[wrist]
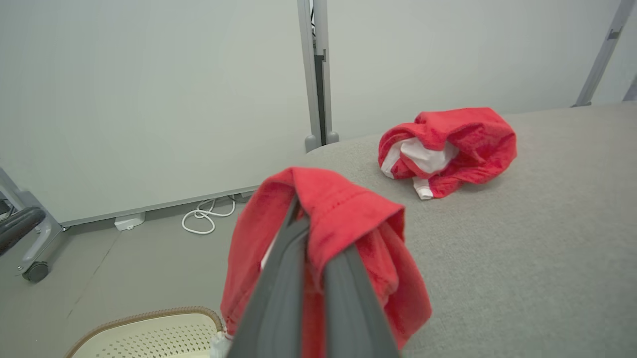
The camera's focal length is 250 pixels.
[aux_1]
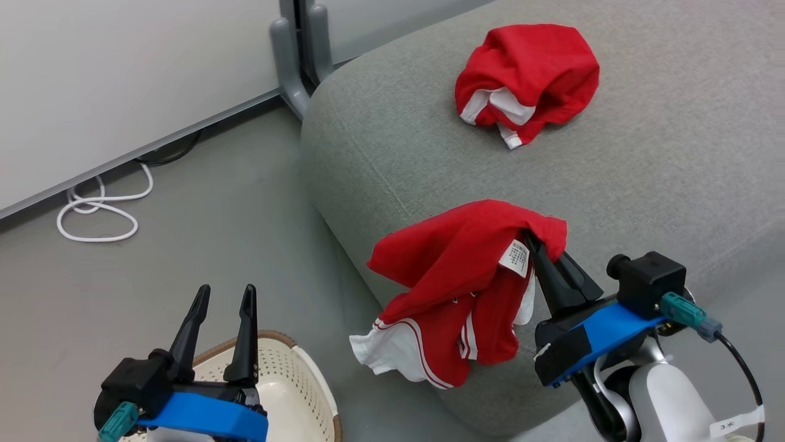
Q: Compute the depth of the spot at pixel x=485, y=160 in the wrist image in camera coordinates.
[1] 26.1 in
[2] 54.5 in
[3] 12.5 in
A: [3] 12.5 in
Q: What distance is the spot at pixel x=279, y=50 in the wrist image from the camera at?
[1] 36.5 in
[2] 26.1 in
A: [2] 26.1 in
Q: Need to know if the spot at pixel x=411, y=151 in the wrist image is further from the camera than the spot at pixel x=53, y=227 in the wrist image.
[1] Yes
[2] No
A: [2] No
